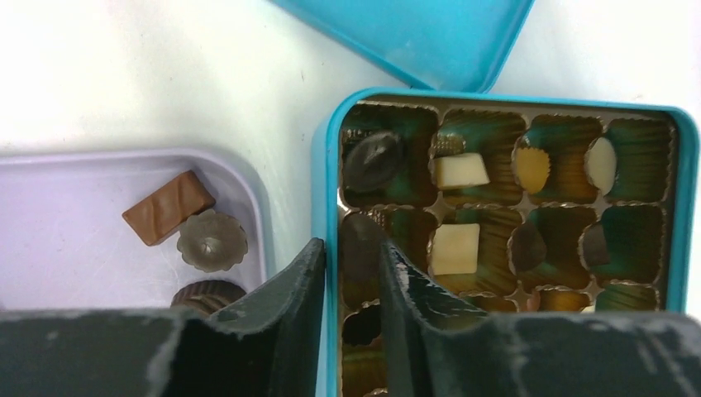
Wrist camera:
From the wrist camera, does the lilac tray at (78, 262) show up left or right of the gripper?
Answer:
Left.
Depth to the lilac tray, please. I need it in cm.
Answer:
16.7 cm.
